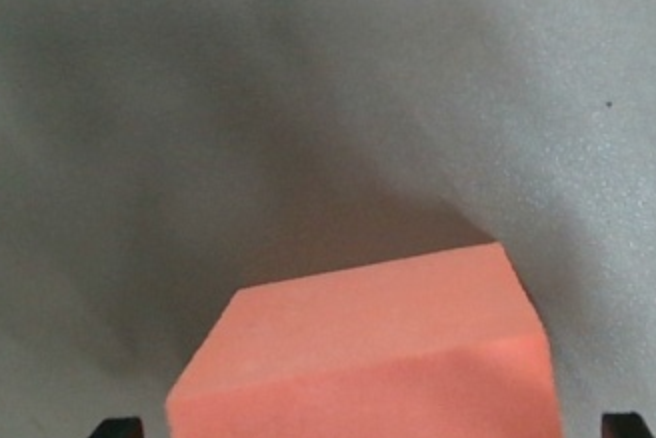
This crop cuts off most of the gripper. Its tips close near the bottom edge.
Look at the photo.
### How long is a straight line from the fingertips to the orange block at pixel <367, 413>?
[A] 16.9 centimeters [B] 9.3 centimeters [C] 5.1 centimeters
C

